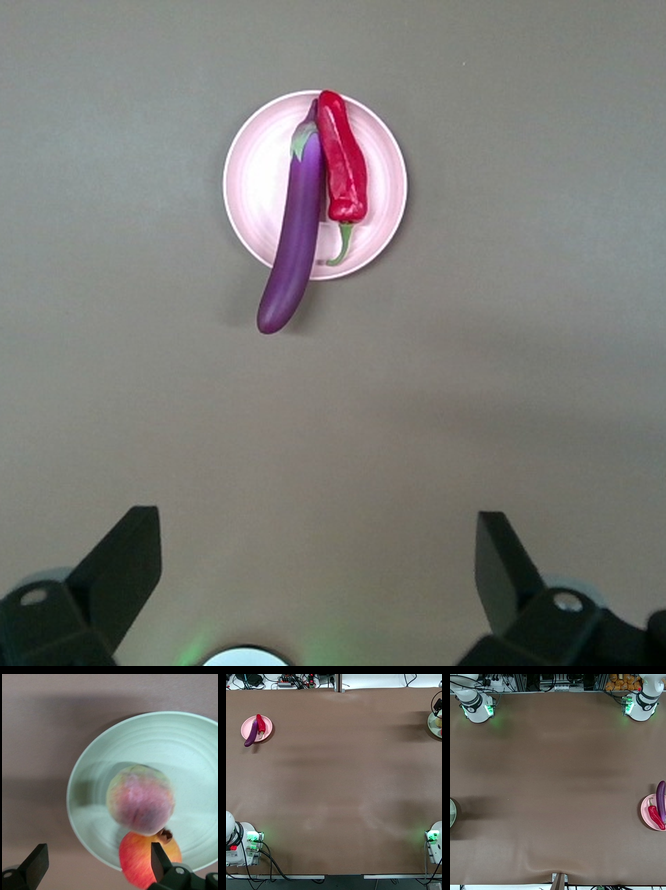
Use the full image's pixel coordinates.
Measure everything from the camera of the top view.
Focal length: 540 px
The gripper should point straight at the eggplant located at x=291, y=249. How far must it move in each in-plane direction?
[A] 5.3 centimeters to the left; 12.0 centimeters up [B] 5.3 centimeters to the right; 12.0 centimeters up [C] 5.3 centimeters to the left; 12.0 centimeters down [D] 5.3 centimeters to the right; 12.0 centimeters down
A
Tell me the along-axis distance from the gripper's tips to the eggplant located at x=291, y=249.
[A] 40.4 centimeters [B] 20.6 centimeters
A
